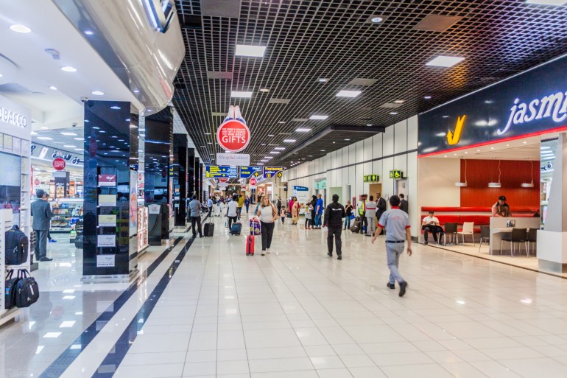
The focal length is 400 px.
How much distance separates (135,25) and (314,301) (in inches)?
155

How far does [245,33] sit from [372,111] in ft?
22.7

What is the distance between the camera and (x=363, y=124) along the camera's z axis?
14.8 metres

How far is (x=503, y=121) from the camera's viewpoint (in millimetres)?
8898

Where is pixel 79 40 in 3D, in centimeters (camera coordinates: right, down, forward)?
(-196, -143, 387)

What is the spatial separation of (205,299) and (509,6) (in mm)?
5662

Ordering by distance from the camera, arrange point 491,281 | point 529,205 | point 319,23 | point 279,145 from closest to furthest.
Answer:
point 319,23, point 491,281, point 529,205, point 279,145

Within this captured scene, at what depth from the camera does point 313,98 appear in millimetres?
10695

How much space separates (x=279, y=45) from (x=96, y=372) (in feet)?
18.0

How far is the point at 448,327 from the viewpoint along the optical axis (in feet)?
14.6

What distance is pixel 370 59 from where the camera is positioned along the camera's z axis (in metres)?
7.48

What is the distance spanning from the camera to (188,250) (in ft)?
34.3

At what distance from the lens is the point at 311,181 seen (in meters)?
29.5

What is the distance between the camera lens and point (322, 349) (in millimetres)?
3736

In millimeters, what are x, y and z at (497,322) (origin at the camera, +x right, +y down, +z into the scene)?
(2477, 1544, 4672)

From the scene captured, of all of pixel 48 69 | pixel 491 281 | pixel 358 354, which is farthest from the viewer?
pixel 491 281

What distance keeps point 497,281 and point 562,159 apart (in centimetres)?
270

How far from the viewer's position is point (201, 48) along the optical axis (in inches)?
273

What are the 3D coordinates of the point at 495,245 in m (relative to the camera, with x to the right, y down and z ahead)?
(5.40, 1.44, 10.26)

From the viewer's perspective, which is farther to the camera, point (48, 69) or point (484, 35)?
point (484, 35)

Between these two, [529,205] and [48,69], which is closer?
[48,69]

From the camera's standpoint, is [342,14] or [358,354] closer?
[358,354]

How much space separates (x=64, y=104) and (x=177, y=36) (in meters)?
5.10
